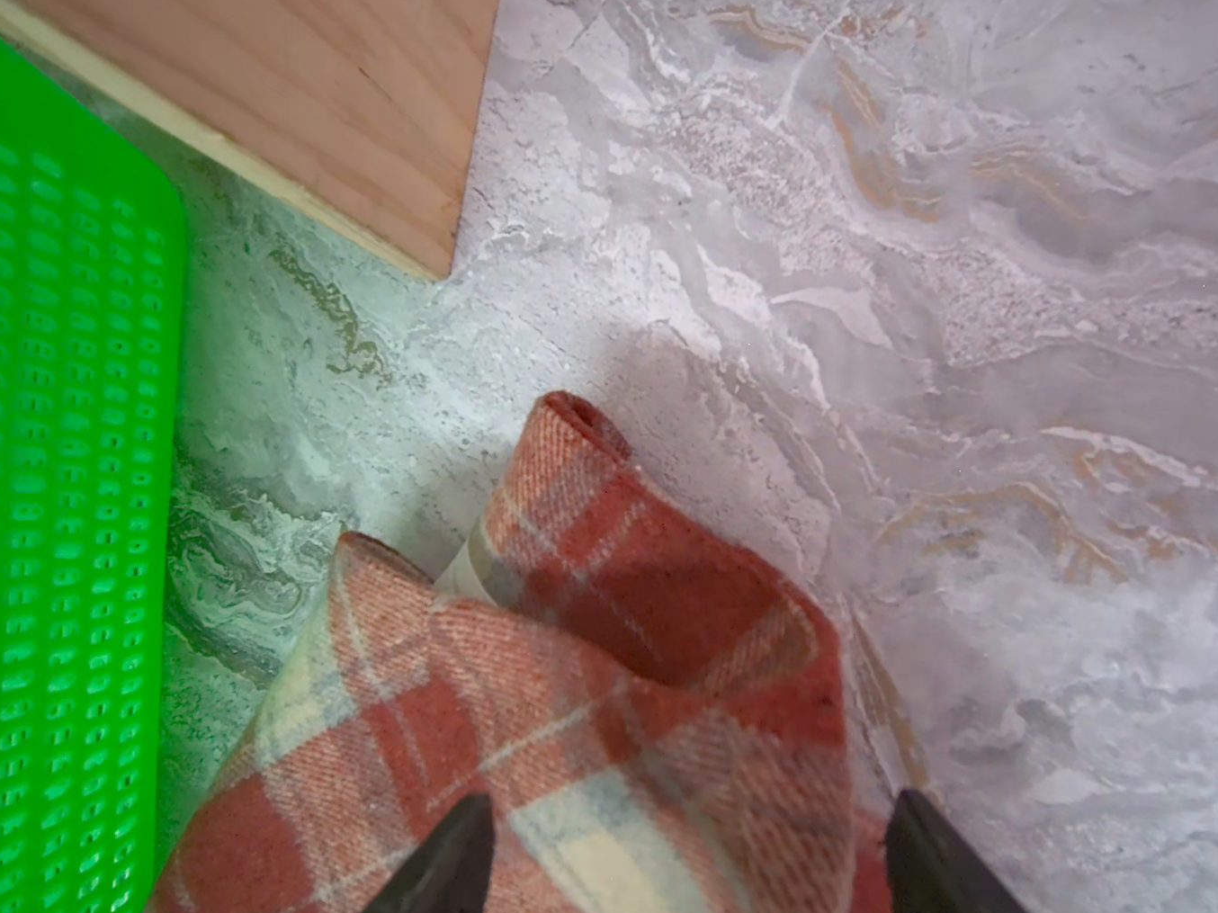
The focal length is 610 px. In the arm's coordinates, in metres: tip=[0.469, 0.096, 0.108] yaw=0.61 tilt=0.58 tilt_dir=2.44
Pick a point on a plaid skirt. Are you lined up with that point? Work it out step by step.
Plaid skirt: pixel (564, 747)
Where the gripper would land: (733, 691)
Gap right in the picture: about -0.036 m
Gap up in the picture: about -0.003 m
Picture right, in the arm's axes = (cos(yaw), sin(yaw)) = (cos(0.61), sin(0.61)) = (0.820, 0.573)
Picture up, in the arm's axes = (-sin(yaw), cos(yaw)) = (-0.573, 0.820)
Move = gap right * picture right + gap up * picture up = -0.036 * (0.820, 0.573) + (-0.003) * (-0.573, 0.820) = (-0.028, -0.023) m
New position = tip + move = (0.469, 0.096) + (-0.028, -0.023) = (0.441, 0.073) m
Distance to move = sqrt((-0.028)^2 + (-0.023)^2) = 0.036 m
Lined up (within 0.02 m)? 0.036 >= 0.02, so no
